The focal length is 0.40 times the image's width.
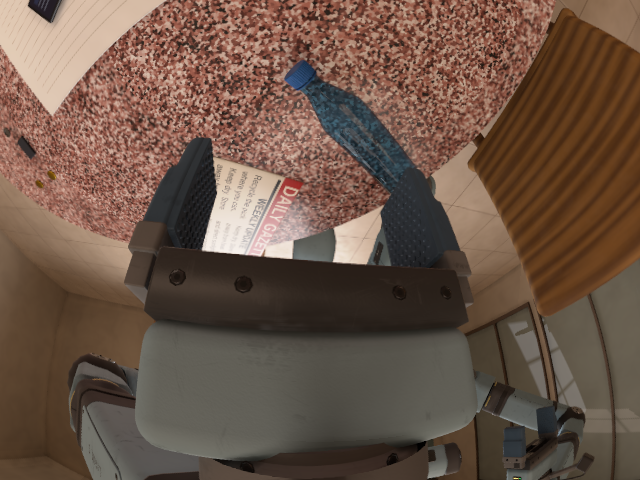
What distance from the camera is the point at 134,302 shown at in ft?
10.481

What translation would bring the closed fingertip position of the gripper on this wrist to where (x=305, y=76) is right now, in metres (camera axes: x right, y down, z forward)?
(-0.010, -0.152, 0.120)

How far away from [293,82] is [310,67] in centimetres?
2.7

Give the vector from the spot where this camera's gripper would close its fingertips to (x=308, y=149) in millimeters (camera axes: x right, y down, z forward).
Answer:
(-12, -112, 264)

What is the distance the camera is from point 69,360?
2458mm

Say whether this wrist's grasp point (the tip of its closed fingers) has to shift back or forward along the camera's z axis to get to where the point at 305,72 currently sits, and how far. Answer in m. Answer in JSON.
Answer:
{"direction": "forward", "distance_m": 0.117}

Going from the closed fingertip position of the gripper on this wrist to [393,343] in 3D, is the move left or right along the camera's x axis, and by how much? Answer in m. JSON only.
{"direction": "right", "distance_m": 0.025}

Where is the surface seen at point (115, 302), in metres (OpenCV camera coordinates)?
(-3.442, 1.052, 3.273)

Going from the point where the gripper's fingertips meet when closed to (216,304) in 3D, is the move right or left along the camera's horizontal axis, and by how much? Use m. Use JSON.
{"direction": "left", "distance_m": 0.019}

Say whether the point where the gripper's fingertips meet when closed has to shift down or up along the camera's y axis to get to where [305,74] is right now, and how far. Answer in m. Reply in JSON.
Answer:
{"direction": "up", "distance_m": 0.154}

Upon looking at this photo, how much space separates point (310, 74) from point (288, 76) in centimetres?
2.5

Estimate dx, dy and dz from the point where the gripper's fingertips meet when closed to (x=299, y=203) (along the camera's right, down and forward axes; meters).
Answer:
(-0.034, -0.040, 0.371)

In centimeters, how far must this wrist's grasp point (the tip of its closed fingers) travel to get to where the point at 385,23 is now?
26.3

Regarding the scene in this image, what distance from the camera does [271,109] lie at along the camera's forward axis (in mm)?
327

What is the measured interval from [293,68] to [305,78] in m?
0.026

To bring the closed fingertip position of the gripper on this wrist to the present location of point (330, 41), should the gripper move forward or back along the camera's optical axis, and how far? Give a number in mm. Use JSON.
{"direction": "forward", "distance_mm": 120}

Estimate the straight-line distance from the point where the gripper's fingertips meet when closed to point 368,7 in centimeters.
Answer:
26.0

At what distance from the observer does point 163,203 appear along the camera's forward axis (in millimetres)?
77

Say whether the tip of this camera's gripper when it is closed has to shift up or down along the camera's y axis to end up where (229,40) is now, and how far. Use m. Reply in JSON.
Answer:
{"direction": "up", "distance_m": 0.213}

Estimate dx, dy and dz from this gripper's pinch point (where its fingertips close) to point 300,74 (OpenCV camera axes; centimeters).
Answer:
(-1.5, -15.3, 11.7)
